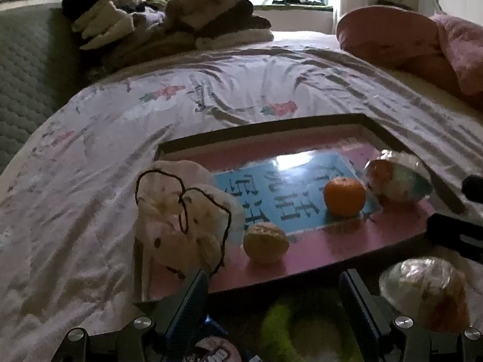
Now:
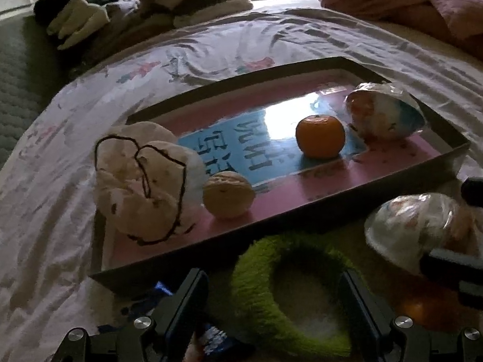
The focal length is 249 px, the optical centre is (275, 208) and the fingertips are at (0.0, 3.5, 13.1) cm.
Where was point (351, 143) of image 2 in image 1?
[368, 203]
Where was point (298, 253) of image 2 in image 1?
[324, 305]
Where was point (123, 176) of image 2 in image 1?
[164, 210]
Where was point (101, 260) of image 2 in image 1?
[141, 289]
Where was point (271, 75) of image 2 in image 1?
[298, 124]
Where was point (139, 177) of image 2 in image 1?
[179, 213]
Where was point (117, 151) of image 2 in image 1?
[159, 185]
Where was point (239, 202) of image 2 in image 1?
[275, 251]
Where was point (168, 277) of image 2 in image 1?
[216, 314]
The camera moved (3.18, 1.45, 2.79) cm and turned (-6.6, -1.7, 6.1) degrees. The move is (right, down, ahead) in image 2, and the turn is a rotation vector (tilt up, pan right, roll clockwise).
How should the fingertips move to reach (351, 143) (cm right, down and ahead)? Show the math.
In image 1: (368, 203)
Lens distortion: small
Corrected for the turn = (368, 203) rotated by (6.6, 1.7, -6.1) degrees = (375, 163)
Shift in x = 375 - 351 = 24 px
Pixels from centre = 375 - 275 = 100 px
Depth = (focal length * move right - pixels from centre * move ahead) / shift = (249 * 3.18 - 100 * 2.79) / 24 = (791.82 - 279) / 24 = 512.82 / 24 = 21.4 cm
Right of the camera: about 6.8 cm
Down from the camera: about -5.9 cm
Offset = (right, down, depth) - fingertips = (6.8, -5.9, 21.4) - (0.0, 3.5, 13.1) = (6.8, -9.4, 8.3) cm
Would closing now pinch that exact spot? no
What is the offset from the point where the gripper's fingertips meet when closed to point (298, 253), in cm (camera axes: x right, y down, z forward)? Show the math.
In image 1: (324, 305)
Lens distortion: too large to triangulate
Depth by eye: about 13.7 cm
Right of the camera = (x - centre x) * depth / focal length = (298 - 275) * 13.7 / 249 = 1.3 cm
Down from the camera = (y - centre y) * depth / focal length = (253 - 208) * 13.7 / 249 = 2.5 cm
Offset = (right, down, depth) - fingertips = (1.3, 2.5, 13.7) - (0.0, 3.5, 13.1) = (1.3, -1.0, 0.6) cm
Would closing now pinch that exact spot? maybe
